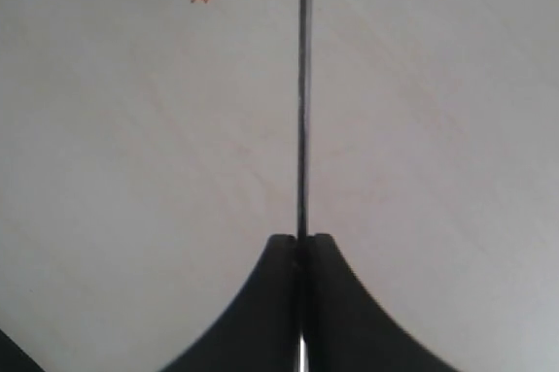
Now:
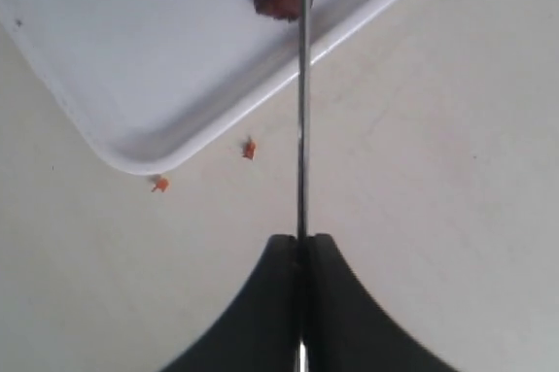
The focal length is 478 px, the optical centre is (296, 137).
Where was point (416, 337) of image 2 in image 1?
[525, 183]
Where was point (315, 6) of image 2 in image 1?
out of view
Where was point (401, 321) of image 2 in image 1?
[506, 165]
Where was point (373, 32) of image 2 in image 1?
out of view
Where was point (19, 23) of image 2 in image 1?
out of view
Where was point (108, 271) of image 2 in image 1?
[153, 102]
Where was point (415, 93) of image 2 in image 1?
out of view
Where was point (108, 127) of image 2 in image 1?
out of view
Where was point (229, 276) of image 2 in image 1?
[293, 109]
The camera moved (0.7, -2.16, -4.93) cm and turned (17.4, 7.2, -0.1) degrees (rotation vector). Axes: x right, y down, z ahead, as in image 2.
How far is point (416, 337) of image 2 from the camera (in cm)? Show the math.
In image 1: (525, 183)
Lens distortion: small
Without the rotation = (525, 183) rotated by (-17.4, -7.2, 0.1) degrees = (469, 333)
Parallax in x = 469 - 416 = 53 px
Pixels from centre = 469 - 296 = 173 px
Depth = (focal length × move right - pixels from centre × move ahead) / parallax = (478 × 0.7 - 173 × (-4.93)) / 53 = (334.6 - (-852.89)) / 53 = 1187.49 / 53 = 22.4 cm
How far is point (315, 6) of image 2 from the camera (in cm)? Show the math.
In image 1: out of view, so can't triangulate
Estimated depth ≈ 21.6 cm
